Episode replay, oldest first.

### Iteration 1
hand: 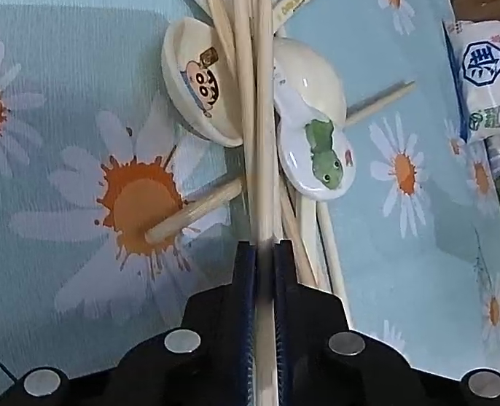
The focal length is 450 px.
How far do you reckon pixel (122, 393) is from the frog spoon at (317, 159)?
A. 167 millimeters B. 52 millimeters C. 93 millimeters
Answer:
C. 93 millimeters
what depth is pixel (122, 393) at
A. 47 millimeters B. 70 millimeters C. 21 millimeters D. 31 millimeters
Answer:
B. 70 millimeters
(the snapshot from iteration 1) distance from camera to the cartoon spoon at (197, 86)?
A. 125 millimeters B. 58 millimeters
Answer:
A. 125 millimeters

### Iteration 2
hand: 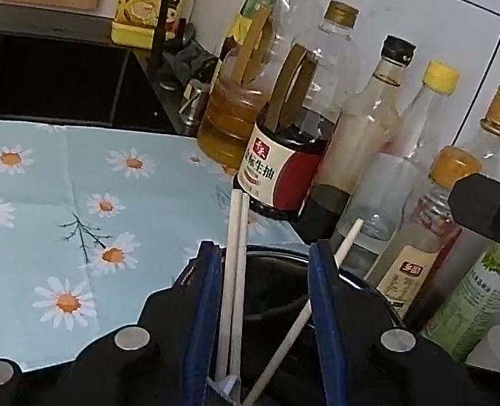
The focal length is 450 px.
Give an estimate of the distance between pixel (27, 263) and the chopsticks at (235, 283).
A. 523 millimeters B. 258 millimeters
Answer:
B. 258 millimeters
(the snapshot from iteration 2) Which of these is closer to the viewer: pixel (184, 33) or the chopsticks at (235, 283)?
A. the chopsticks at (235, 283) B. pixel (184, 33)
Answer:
A. the chopsticks at (235, 283)
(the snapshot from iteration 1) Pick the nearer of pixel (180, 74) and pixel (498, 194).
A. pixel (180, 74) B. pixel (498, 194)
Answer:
A. pixel (180, 74)
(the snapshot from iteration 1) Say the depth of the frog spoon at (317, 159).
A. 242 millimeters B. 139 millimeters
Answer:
B. 139 millimeters
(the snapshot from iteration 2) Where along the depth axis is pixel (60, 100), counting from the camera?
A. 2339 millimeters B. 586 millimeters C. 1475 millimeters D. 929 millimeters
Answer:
D. 929 millimeters
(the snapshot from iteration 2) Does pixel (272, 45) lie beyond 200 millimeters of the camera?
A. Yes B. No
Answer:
A. Yes
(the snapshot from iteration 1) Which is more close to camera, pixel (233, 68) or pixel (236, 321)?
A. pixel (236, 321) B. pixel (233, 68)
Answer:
A. pixel (236, 321)
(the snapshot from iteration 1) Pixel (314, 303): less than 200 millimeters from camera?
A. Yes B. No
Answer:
A. Yes
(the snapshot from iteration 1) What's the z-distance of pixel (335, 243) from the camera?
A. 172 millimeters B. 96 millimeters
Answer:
A. 172 millimeters
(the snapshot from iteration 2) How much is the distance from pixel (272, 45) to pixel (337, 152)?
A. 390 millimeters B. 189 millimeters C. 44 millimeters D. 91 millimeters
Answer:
B. 189 millimeters
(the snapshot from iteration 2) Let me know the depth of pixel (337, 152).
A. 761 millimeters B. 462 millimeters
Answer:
B. 462 millimeters
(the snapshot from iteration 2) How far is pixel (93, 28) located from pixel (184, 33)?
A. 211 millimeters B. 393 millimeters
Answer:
A. 211 millimeters
